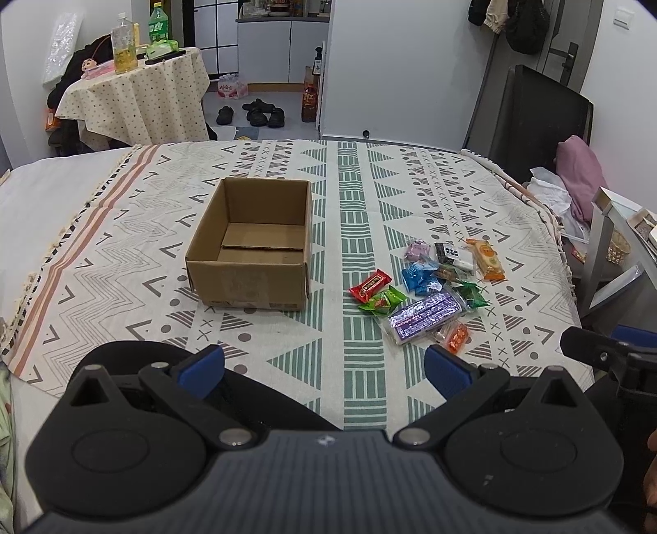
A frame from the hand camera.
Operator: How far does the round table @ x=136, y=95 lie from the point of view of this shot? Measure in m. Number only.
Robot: 0.718
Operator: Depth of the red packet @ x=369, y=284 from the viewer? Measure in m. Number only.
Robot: 0.452
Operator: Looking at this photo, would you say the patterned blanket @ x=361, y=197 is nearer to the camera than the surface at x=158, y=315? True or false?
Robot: False
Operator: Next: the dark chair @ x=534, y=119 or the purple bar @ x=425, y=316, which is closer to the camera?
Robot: purple bar
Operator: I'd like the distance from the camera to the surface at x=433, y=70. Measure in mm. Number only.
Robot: 1357
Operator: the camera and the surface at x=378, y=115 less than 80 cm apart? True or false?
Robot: False
